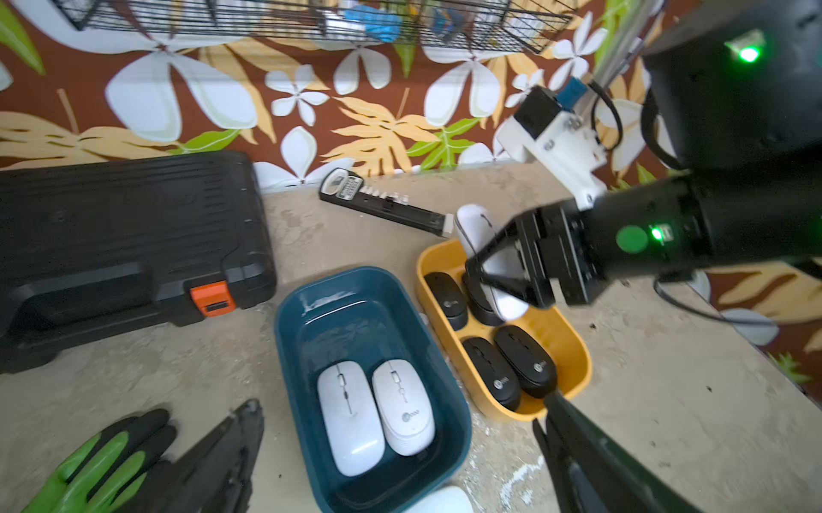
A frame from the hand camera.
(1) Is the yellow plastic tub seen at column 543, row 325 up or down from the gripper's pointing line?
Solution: Move the gripper down.
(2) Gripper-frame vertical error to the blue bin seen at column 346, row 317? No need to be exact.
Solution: The gripper should go 0.18 m down.
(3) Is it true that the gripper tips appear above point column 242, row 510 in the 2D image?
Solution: Yes.
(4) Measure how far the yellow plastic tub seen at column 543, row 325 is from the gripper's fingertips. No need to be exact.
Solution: Looks like 0.39 m.
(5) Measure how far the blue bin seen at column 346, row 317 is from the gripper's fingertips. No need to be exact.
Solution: Looks like 0.33 m.
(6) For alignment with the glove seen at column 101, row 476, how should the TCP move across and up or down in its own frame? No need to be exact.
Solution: Move the gripper 0.28 m left and 0.20 m down.
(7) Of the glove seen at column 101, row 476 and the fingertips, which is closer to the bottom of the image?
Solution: The glove seen at column 101, row 476 is closer to the bottom edge than the fingertips.
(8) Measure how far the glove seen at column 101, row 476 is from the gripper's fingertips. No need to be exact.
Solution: Looks like 0.36 m.
